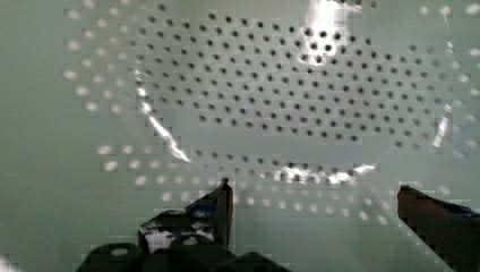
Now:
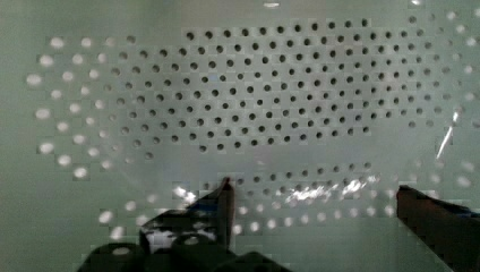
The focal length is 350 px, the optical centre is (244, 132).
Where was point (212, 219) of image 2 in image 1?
on the gripper
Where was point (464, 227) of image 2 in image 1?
on the gripper
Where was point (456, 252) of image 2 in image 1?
on the gripper
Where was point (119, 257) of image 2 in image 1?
on the gripper
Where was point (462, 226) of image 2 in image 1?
on the gripper
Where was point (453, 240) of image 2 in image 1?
on the gripper
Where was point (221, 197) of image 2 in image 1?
on the gripper
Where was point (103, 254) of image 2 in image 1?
on the gripper
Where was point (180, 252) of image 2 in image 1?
on the gripper
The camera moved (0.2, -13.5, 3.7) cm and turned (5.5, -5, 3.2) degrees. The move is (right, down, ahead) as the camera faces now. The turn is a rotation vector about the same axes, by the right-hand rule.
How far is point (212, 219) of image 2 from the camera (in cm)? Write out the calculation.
Match in image 1: it moves with the camera, so can't triangulate
Estimated depth ~ 11.9 cm
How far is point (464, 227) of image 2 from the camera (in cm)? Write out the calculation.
Match in image 1: it moves with the camera, so can't triangulate
Estimated depth ~ 12.1 cm
